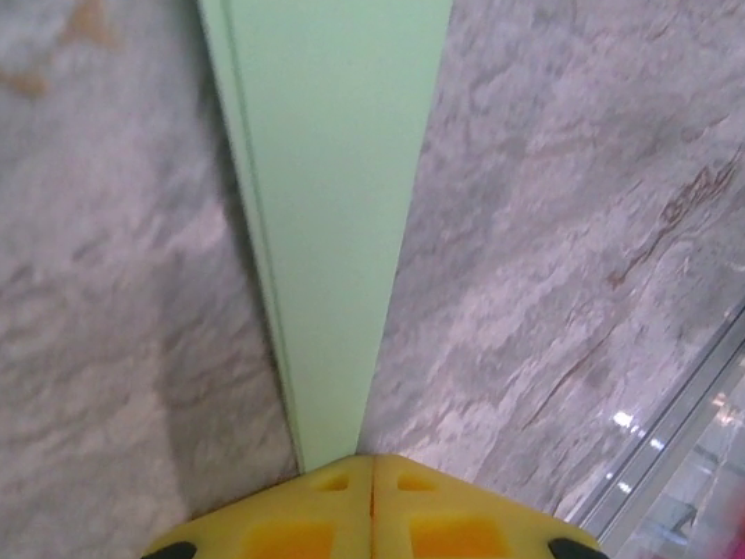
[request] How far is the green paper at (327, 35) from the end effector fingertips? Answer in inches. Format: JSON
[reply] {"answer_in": 2.8}
